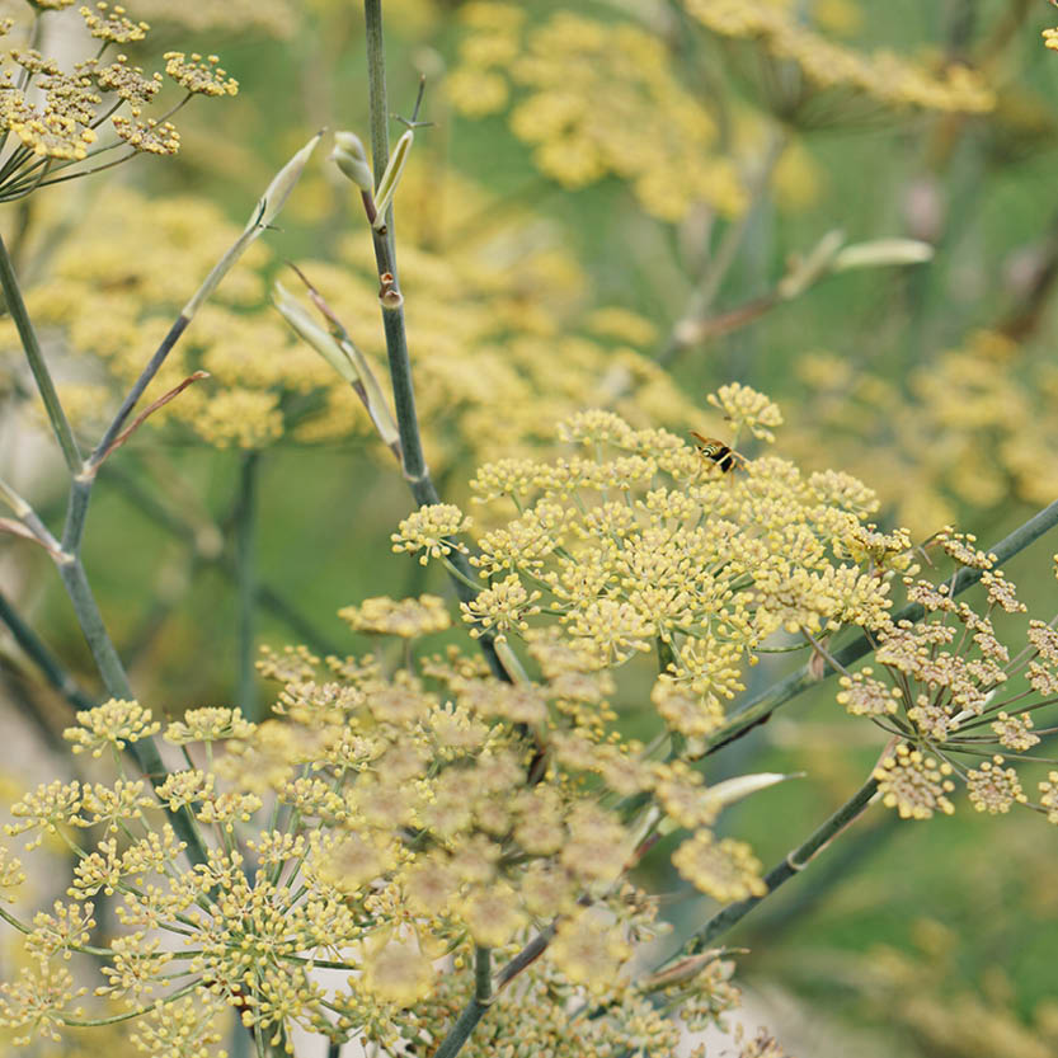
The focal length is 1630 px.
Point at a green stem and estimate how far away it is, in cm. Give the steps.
Location: (122, 691)
Edges: (64, 562), (198, 861)
Apparent size = sqrt((198 - 64)^2 + (861 - 562)^2) = 328 px
Actual size ≈ 7.5 cm
Depth = focal length * actual size / apparent size = 1630 * 7.5 / 328 = 37.3 cm
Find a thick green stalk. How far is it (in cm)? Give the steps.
Location: (248, 582)
Edges: (248, 452), (250, 719)
Apparent size = sqrt((250 - 248)^2 + (719 - 452)^2) = 267 px
Actual size ≈ 8.1 cm
Depth = focal length * actual size / apparent size = 1630 * 8.1 / 267 = 49.4 cm
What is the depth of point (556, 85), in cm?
63.5
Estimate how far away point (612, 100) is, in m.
0.63
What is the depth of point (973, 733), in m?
0.34
